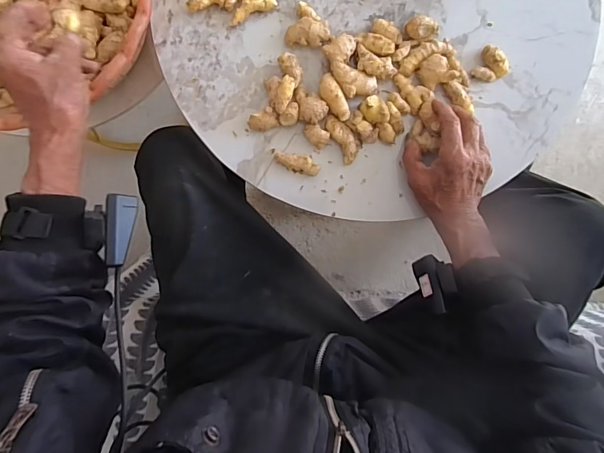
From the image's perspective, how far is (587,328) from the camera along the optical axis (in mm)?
643

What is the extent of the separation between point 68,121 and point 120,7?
249 mm

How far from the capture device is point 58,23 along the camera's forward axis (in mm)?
394

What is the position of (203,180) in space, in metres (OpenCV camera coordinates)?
(-0.128, -0.062, 0.517)

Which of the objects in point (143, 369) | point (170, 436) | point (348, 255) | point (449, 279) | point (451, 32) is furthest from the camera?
point (348, 255)

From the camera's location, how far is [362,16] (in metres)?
0.498

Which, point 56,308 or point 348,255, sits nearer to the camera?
point 56,308

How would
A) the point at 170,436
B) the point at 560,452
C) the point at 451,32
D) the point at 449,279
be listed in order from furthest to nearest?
the point at 451,32 → the point at 449,279 → the point at 560,452 → the point at 170,436

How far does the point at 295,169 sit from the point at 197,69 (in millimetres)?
182

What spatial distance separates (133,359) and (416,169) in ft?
1.485

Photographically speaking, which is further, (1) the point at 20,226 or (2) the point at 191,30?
(2) the point at 191,30

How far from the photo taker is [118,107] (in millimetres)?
570

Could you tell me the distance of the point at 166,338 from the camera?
51.3 centimetres

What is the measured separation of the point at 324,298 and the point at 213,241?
6.30 inches

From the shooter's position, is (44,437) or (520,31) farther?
(520,31)

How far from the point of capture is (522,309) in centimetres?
38.4

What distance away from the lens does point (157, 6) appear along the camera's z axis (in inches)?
19.26

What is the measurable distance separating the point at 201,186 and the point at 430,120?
0.299 meters

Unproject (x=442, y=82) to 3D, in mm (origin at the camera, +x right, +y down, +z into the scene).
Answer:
(177, -183, 493)

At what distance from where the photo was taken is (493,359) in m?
0.387

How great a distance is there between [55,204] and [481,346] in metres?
0.415

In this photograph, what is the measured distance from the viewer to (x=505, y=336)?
0.380 meters

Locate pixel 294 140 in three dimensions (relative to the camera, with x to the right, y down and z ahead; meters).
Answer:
(-0.011, -0.112, 0.508)
